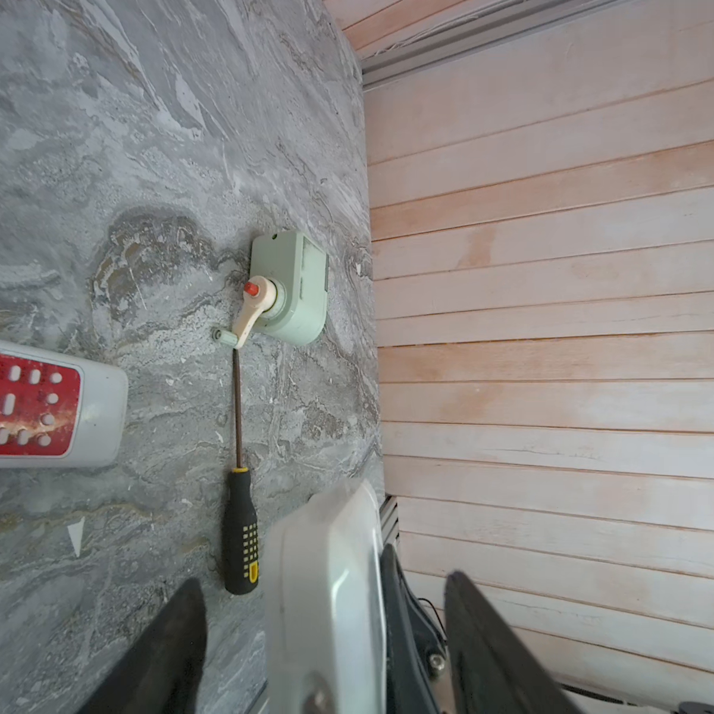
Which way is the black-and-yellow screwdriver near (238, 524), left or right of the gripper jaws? Left.
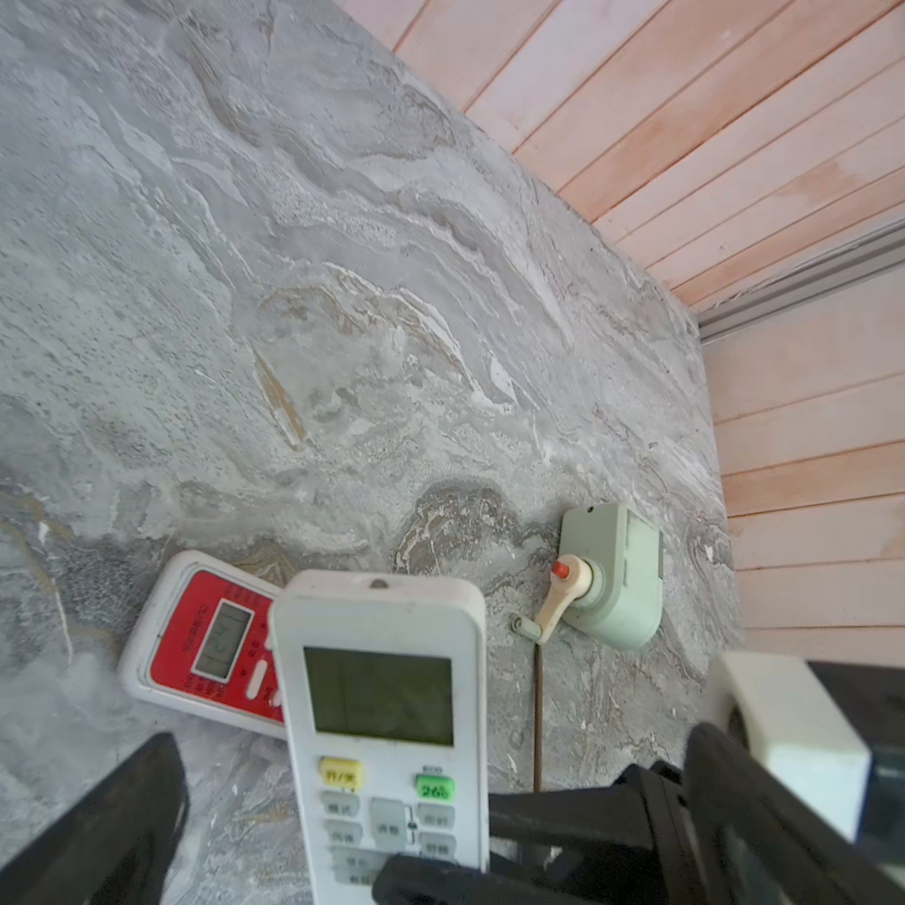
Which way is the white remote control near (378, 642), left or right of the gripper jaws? Left.
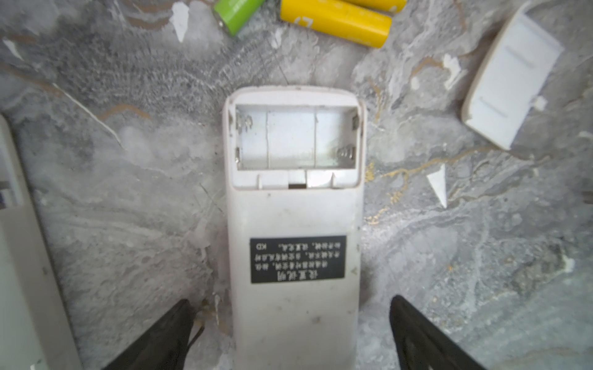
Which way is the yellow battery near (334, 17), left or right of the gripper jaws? Right.
